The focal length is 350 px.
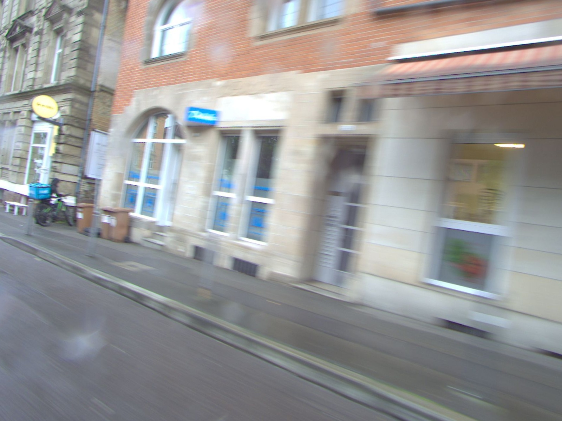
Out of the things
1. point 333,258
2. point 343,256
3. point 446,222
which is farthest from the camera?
point 343,256

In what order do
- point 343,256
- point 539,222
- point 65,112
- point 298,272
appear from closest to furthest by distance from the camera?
point 539,222, point 298,272, point 343,256, point 65,112

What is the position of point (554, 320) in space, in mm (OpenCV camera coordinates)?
(3364, 1301, 4166)

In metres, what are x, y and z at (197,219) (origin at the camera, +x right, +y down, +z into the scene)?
(-1.99, 0.22, 8.36)

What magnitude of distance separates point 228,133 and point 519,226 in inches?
242

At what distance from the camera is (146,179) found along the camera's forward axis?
34.4 ft

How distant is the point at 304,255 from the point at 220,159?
10.9 ft

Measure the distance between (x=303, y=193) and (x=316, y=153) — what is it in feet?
2.51

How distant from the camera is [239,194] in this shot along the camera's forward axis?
762 centimetres

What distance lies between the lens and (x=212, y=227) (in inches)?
336

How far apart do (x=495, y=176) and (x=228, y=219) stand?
20.8ft

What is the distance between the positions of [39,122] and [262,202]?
13541 millimetres

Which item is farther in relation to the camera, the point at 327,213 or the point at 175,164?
the point at 175,164

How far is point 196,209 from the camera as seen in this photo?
27.6 ft

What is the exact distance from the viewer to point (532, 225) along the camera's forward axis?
4.41m

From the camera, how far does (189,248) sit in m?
8.35

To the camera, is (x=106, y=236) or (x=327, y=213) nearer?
(x=327, y=213)

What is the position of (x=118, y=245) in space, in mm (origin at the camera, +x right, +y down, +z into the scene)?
(-4320, 887, 9285)

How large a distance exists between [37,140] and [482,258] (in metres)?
18.4

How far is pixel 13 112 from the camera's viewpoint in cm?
1702

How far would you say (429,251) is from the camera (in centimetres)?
526

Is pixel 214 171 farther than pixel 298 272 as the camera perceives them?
Yes

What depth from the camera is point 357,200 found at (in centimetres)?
844
